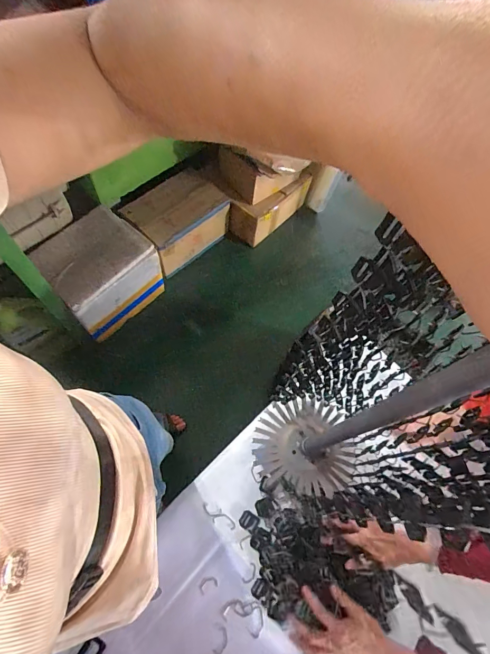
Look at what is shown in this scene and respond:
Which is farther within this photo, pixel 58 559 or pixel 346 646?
pixel 346 646

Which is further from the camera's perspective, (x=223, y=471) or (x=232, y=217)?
(x=232, y=217)

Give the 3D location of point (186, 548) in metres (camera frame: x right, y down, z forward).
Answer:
(-0.109, 0.410, 0.645)

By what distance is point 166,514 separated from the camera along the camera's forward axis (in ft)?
2.195

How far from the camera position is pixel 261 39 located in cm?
17.1

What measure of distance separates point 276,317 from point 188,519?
3.311 ft

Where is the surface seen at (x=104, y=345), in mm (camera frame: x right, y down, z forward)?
(-570, 74, 1412)

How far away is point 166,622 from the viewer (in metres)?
0.597

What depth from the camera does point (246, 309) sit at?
160.7 cm

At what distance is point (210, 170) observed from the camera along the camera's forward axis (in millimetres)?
1524

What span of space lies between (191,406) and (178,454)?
0.195 m

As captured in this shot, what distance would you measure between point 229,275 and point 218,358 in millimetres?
426

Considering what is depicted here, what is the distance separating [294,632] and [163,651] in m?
0.222

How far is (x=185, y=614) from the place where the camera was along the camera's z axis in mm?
604

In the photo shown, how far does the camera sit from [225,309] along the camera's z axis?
5.306 ft

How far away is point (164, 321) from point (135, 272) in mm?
322

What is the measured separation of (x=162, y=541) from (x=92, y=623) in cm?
29.5

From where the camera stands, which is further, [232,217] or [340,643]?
[232,217]

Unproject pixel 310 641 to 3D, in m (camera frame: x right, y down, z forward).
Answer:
(0.109, 0.523, 0.580)

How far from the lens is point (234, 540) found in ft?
2.150

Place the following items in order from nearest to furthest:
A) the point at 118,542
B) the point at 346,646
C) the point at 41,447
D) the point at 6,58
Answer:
the point at 6,58, the point at 41,447, the point at 118,542, the point at 346,646

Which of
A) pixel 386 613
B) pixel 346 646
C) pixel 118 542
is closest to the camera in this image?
pixel 118 542

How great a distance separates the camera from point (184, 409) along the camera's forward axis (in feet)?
4.753
